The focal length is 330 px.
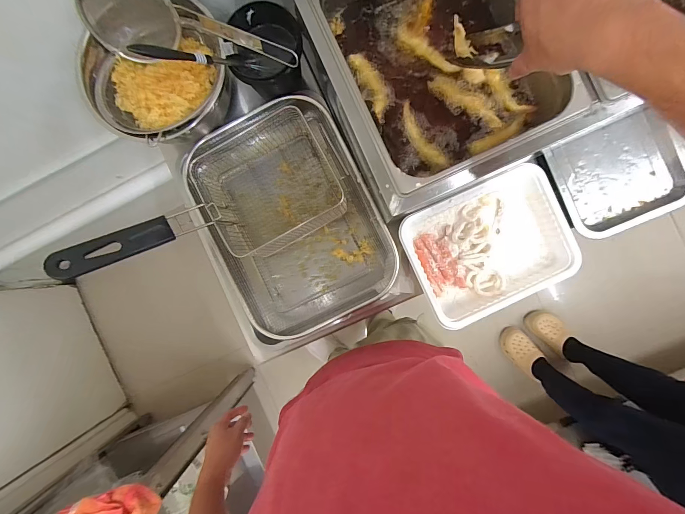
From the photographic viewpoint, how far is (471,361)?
4.481 feet

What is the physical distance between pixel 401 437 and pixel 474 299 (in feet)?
1.178

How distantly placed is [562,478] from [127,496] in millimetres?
807

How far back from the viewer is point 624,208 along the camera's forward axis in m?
0.581

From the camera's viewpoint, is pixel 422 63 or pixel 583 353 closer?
pixel 422 63

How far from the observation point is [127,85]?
534 millimetres

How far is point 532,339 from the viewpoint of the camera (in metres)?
1.321

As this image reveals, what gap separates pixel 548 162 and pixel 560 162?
0.034 meters

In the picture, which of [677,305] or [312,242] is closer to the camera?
[312,242]

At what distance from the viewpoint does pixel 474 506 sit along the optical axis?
0.196 m

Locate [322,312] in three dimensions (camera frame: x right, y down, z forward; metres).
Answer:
(-0.038, 0.105, 0.620)

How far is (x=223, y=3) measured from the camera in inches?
22.98

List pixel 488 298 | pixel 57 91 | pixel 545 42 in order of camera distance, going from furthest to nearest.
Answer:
pixel 57 91, pixel 488 298, pixel 545 42

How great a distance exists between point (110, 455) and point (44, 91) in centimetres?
137.6

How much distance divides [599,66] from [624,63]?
0.016m

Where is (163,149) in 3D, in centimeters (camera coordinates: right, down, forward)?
(-34.0, -20.3, 61.6)

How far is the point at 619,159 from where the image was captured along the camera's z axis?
1.899 feet

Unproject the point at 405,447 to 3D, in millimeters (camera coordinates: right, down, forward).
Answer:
(50, 152, 261)

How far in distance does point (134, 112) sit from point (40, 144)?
38.94 inches

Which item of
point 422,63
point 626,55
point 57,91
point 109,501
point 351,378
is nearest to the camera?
point 626,55

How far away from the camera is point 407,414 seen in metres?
0.300

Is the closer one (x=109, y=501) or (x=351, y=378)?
(x=351, y=378)

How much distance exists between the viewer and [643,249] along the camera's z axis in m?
1.318
